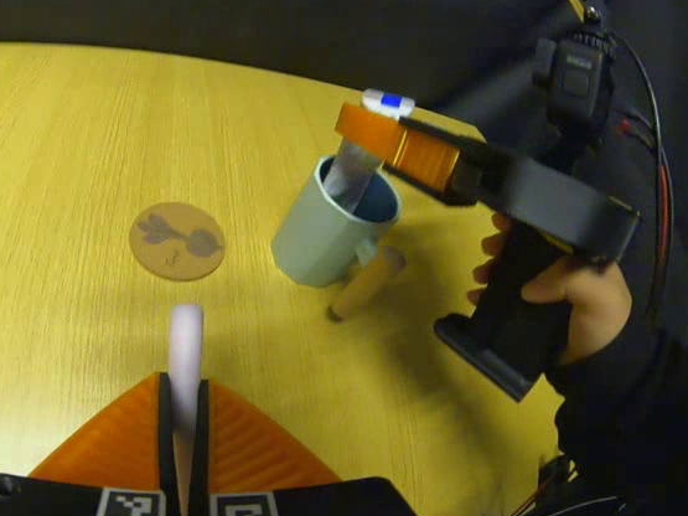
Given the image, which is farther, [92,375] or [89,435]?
[92,375]

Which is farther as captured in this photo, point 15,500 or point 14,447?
point 14,447

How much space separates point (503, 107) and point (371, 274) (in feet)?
2.100

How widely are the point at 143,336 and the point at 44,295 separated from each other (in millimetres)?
81

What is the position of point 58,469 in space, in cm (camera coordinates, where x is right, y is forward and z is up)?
(-6.1, 6.6, -6.3)

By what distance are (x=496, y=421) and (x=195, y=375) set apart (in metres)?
0.368

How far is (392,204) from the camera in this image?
0.310m

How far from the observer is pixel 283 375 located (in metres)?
0.290

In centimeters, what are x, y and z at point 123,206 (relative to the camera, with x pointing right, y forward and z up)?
(-18.6, 29.6, 4.9)

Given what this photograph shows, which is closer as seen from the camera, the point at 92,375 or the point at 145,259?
the point at 92,375

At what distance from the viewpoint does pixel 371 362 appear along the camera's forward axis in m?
0.336

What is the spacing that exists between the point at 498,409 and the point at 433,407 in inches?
4.12

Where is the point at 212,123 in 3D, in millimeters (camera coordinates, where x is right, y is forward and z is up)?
(-143, 412, 176)

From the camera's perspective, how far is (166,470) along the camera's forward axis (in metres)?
0.080

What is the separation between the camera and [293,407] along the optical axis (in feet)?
0.916

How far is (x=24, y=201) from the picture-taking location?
0.245 m

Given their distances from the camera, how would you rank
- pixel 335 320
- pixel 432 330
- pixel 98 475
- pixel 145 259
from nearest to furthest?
pixel 98 475 → pixel 145 259 → pixel 335 320 → pixel 432 330

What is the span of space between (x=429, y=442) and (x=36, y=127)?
1.693 ft

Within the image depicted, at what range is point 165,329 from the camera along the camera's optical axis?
0.261m

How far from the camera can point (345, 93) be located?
23.29 inches

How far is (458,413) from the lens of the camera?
13.96 inches

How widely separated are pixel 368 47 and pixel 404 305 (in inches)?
17.01

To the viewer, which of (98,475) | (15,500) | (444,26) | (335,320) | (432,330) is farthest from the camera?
(444,26)
